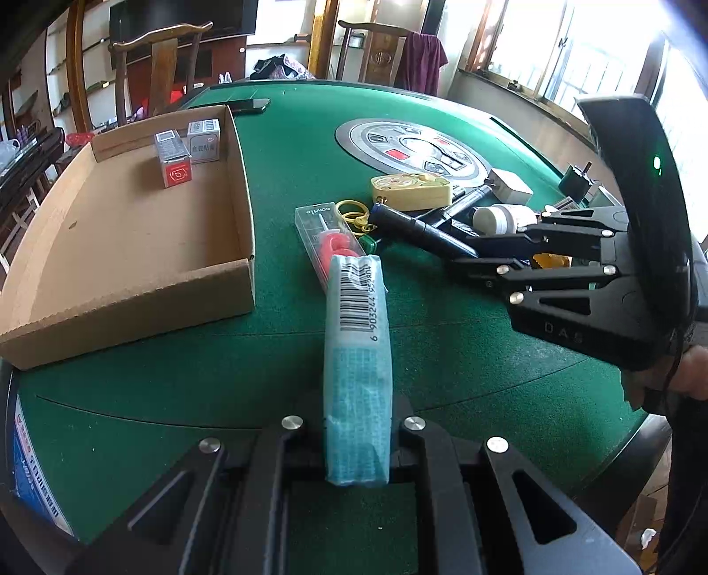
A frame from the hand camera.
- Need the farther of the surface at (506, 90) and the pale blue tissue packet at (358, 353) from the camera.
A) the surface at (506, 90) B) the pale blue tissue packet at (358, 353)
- A
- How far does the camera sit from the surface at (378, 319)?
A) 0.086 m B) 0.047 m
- A
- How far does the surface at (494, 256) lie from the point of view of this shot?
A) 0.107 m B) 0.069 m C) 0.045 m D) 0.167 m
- D
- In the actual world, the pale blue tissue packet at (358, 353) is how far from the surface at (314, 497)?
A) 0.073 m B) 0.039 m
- A
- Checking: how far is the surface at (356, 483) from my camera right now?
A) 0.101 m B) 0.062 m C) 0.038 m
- B
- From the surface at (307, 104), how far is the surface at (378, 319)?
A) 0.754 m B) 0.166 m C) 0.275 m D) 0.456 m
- D
